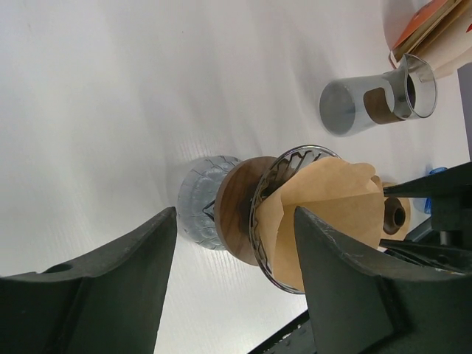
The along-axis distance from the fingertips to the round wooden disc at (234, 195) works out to 5.9 centimeters.
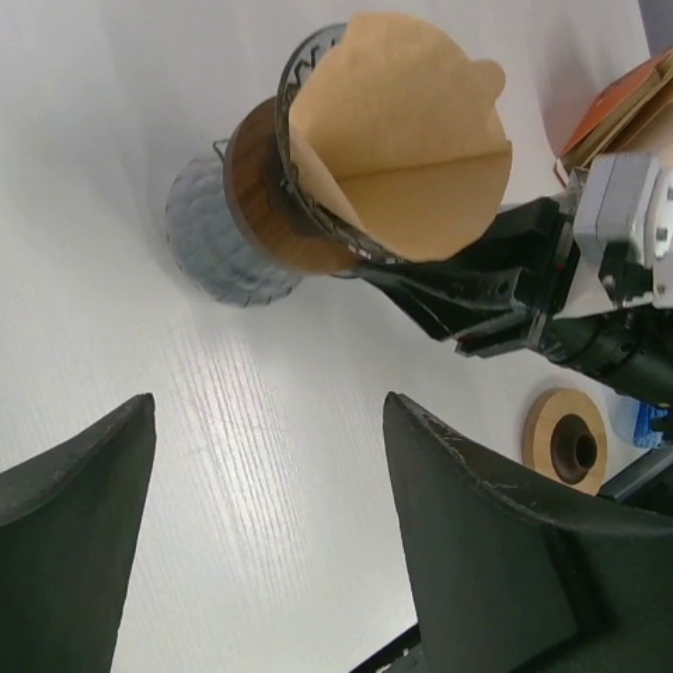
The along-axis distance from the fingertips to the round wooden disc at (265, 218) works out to 14.4 centimeters.
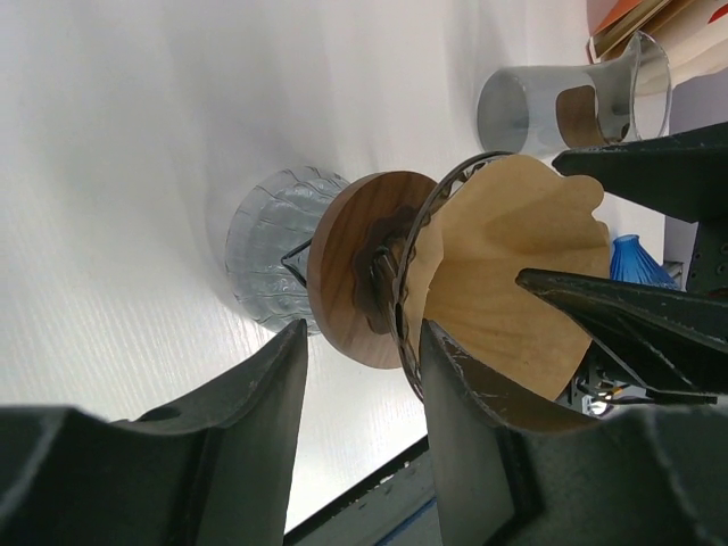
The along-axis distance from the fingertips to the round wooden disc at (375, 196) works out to 6.0 centimeters.
